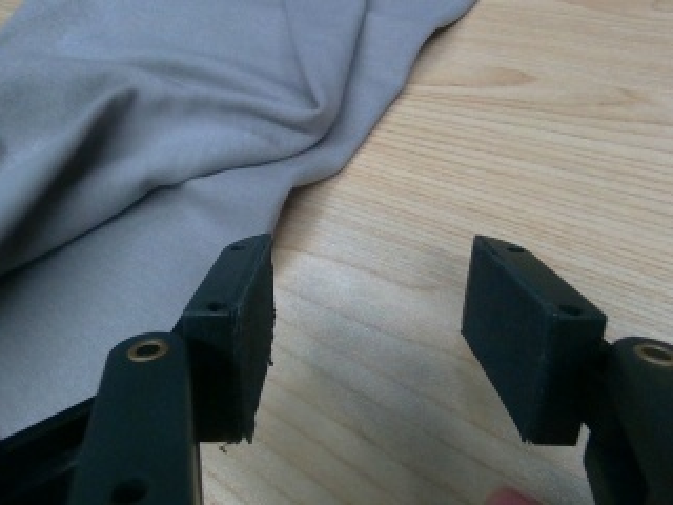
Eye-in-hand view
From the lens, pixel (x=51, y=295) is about 144mm away.
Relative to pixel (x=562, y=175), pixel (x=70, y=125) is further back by 32mm.
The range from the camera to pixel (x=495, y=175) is 149mm.
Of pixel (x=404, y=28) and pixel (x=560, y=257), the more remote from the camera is pixel (x=404, y=28).
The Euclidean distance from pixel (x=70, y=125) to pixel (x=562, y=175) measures 182mm.
